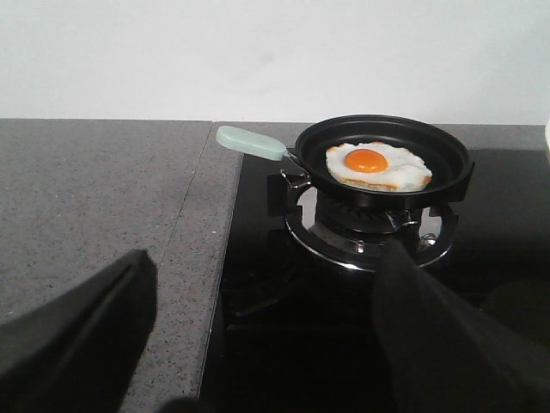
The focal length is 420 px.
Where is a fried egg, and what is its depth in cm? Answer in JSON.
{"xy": [377, 166], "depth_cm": 41.1}
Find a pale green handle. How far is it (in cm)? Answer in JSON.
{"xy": [251, 142], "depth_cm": 37.3}
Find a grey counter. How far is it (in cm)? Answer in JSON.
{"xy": [95, 207], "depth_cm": 48.9}
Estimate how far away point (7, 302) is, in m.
0.37
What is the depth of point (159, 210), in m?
0.48
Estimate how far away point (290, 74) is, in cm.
65.9
